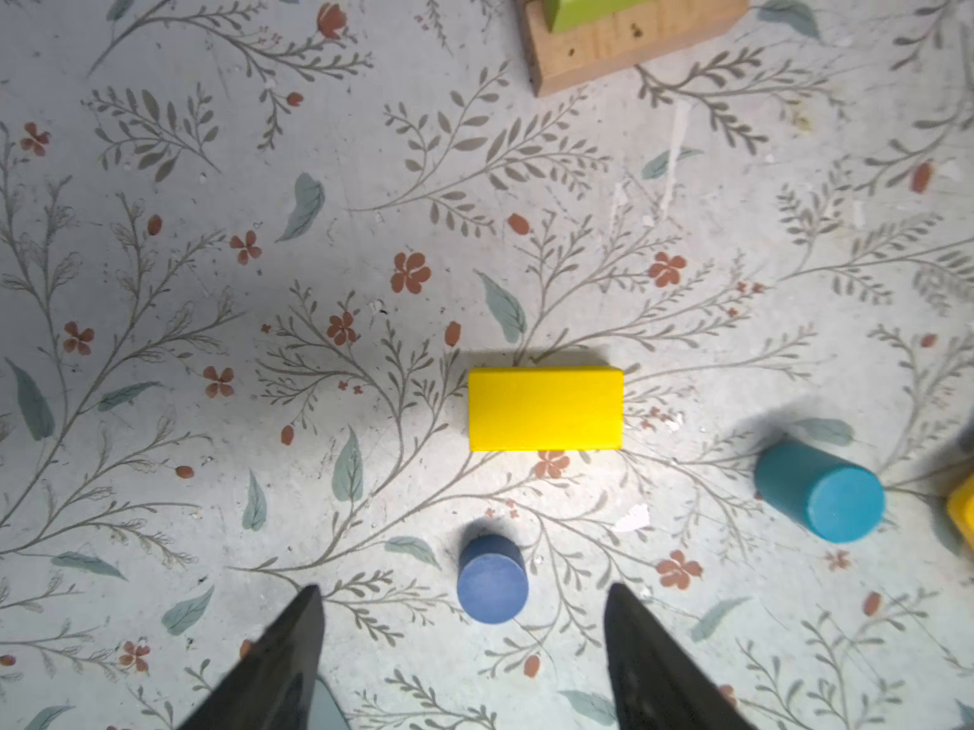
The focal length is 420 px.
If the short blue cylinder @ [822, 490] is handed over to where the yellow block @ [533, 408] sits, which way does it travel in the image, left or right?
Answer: left
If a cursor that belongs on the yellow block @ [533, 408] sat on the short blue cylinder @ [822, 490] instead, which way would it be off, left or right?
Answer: right
